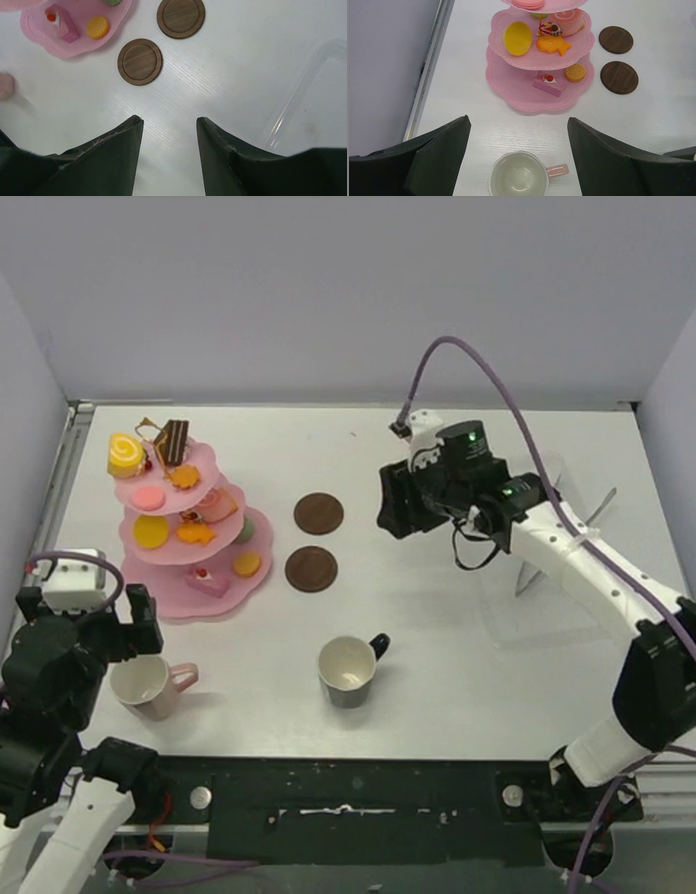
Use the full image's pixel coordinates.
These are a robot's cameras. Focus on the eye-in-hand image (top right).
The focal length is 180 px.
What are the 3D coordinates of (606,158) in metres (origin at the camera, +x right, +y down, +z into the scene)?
(0.038, 0.027, 0.081)

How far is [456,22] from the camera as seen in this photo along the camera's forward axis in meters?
0.500

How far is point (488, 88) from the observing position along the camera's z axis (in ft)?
1.385

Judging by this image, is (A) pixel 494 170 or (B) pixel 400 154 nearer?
(B) pixel 400 154

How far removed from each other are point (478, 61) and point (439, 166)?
0.388 meters

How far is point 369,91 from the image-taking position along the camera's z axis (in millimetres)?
334

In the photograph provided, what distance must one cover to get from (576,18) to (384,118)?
0.434m

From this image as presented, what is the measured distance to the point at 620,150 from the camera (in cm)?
7.9

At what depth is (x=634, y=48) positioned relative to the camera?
1.515 feet

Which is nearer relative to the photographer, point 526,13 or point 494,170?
point 494,170

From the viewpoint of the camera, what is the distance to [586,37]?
330 mm

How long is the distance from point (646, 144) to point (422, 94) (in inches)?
20.82

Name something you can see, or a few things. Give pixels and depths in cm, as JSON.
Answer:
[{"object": "pink three-tier scalloped stand", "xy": [513, 88], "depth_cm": 41.7}, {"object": "round pink mug", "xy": [518, 179], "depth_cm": 30.2}]

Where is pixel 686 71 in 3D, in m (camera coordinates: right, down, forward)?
(0.401, -0.072, 0.436)

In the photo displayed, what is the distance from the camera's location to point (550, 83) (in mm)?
383

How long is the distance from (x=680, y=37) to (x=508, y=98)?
49.1 cm

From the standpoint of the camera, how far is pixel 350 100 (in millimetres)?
300
